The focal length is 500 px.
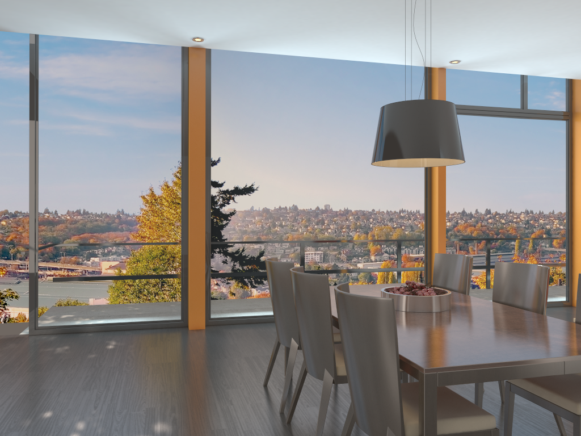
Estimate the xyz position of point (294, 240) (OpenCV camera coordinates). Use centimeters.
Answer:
(4, 32, 610)

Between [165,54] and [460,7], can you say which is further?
[165,54]

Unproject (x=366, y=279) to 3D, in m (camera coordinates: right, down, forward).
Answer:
(0.96, 0.83, 6.34)

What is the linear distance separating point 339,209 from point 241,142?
4.77ft

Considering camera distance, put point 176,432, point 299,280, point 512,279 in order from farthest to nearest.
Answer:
point 512,279, point 176,432, point 299,280

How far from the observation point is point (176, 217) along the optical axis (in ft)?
18.9

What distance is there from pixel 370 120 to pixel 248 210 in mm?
1931

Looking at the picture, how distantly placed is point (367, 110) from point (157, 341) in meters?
3.70

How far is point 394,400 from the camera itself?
1.93 m

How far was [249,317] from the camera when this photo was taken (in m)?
5.95

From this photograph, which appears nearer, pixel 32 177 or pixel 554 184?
pixel 32 177

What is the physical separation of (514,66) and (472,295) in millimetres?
2994

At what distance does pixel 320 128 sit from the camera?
619 cm

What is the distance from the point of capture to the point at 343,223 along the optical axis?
6261 mm

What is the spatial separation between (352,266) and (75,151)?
11.4ft

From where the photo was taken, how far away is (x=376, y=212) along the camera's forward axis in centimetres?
637

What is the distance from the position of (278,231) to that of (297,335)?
278cm

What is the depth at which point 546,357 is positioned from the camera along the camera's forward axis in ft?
6.59

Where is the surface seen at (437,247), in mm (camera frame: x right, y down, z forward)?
(1865, 435, 6399)

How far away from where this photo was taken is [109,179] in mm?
5569

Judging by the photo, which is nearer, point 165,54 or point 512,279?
point 512,279

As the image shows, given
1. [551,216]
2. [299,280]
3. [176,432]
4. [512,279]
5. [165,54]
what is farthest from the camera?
[551,216]

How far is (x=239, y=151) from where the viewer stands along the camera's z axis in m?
5.93
